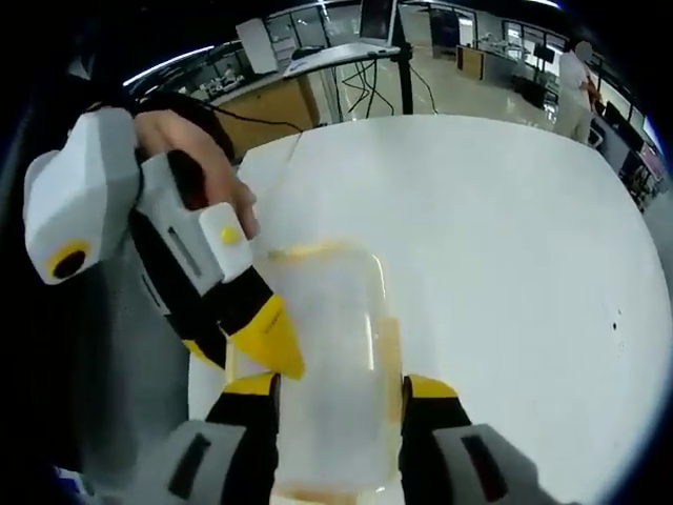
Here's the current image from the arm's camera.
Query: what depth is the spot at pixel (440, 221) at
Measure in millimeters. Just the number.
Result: 239
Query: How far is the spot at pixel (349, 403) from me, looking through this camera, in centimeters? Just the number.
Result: 17.2
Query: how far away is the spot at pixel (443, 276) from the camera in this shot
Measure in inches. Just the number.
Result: 8.2
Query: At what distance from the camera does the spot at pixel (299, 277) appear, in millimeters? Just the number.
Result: 242
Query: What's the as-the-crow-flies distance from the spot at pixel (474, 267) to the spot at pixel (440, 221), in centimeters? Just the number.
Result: 7.0
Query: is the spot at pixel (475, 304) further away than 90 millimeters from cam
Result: Yes.
